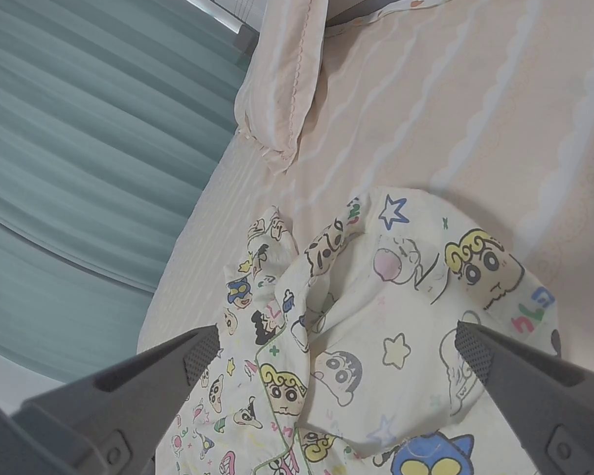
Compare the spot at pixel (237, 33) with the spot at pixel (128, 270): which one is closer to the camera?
The spot at pixel (237, 33)
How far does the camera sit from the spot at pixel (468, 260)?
0.116 m
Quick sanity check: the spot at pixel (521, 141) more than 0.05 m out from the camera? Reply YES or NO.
YES
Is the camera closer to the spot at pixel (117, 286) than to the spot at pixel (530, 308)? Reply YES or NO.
NO
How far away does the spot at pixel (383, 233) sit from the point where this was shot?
0.177 m
